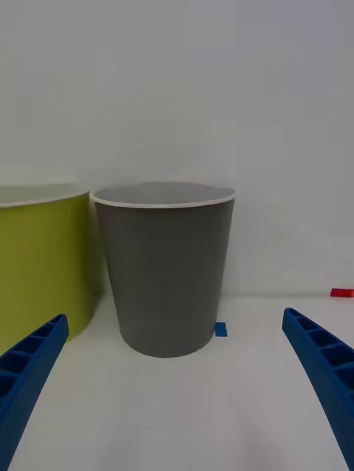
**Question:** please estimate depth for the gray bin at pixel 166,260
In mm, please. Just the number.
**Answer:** 352

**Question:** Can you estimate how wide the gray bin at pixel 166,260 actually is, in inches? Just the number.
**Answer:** 6.3

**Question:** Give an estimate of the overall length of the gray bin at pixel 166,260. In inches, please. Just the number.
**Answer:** 11.1

